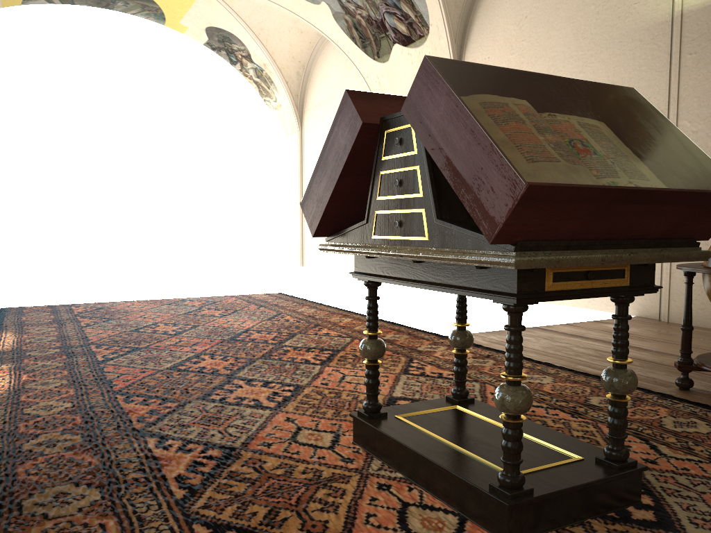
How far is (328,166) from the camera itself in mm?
3276

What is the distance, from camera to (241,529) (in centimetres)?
257

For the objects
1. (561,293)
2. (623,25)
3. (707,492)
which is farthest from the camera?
(623,25)

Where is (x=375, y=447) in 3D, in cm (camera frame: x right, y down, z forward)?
(11, 92, 337)

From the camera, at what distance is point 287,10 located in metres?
14.8

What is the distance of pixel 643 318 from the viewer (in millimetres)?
8573

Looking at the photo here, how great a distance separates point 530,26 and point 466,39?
1.72 metres

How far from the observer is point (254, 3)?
15.8m

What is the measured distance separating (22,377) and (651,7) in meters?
8.83

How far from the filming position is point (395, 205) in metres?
2.88

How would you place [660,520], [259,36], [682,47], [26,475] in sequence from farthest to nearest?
1. [259,36]
2. [682,47]
3. [26,475]
4. [660,520]

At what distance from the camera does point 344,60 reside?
1643 cm

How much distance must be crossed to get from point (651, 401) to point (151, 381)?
152 inches

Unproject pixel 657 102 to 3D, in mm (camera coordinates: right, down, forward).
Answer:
(4123, -2407, 8393)

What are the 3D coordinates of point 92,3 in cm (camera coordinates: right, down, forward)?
(-735, -771, 1721)

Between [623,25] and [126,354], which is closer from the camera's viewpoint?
[126,354]

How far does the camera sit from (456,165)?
230cm

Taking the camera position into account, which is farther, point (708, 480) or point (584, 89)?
point (708, 480)

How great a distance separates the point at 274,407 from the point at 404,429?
1.29 m

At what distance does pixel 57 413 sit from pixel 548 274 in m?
3.39

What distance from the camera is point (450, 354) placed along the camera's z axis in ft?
20.0

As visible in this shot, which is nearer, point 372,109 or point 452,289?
point 452,289

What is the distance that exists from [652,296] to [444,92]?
7.36 meters
